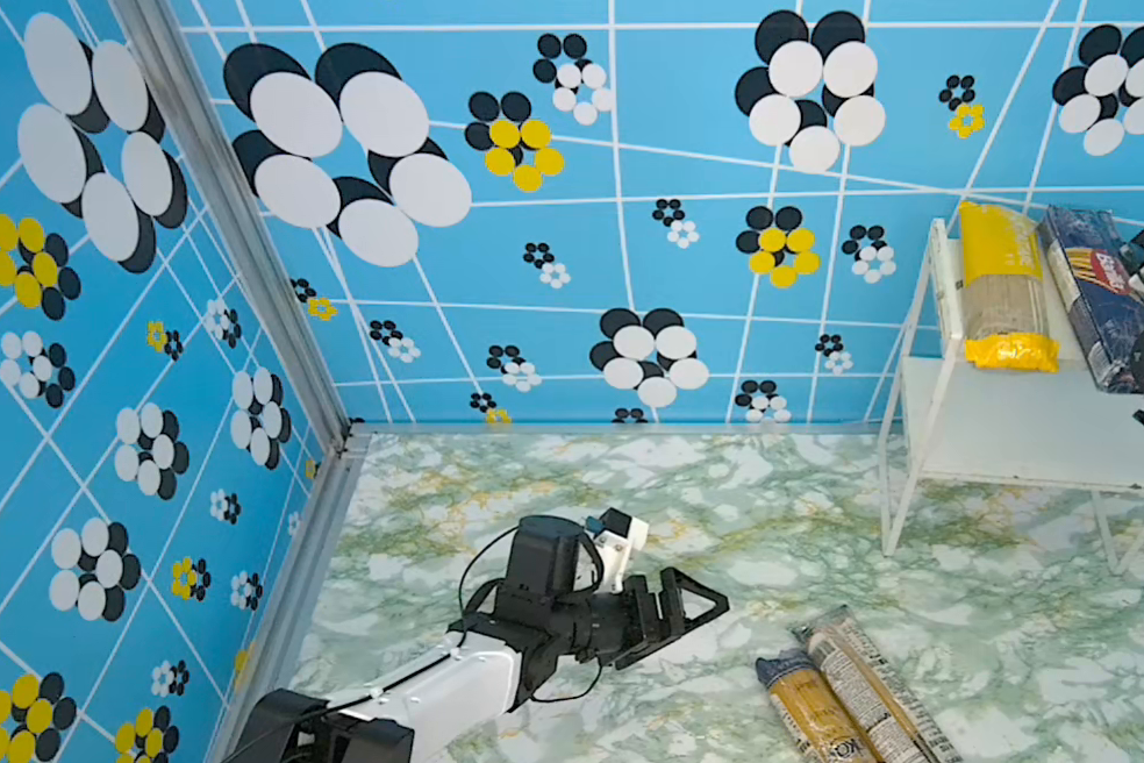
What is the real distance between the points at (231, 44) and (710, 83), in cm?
48.6
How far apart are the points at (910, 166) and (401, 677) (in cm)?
77.9
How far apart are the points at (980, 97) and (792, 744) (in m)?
0.719
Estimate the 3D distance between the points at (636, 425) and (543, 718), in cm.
48.2
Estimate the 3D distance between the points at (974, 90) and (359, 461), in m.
0.904
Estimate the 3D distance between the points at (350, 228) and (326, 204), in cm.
3.8
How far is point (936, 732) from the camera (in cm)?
90.6
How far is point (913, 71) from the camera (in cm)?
88.9
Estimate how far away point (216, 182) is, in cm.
94.1
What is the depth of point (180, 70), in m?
0.858
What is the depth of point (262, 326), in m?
1.079
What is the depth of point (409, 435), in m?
1.224
